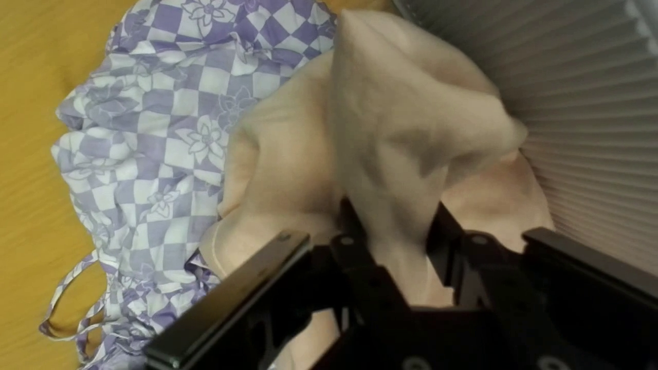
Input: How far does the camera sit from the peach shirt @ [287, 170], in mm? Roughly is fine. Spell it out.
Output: one hundred seventy-three millimetres
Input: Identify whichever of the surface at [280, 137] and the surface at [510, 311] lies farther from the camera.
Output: the surface at [280, 137]
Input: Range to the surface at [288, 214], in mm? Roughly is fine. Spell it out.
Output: one hundred seventy-five millimetres
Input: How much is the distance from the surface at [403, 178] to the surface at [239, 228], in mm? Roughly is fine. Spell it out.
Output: eighty-seven millimetres
